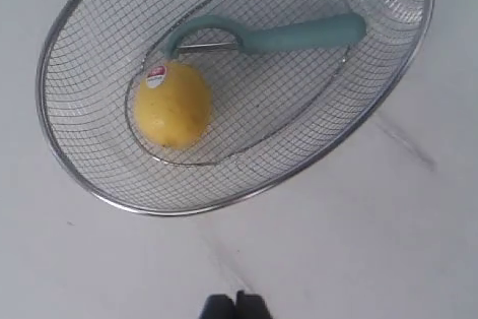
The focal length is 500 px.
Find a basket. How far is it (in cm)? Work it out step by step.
Pixel: (88, 185)
Endpoints: (36, 96), (386, 96)
Apparent span = 386 - 36 = 350 px
Actual span ≈ 25.5 cm
Depth = focal length · actual span / apparent span = 500 · 25.5 / 350 = 36.4 cm
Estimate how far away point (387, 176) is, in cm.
40.7
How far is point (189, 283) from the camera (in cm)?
40.3
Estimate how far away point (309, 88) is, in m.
0.422
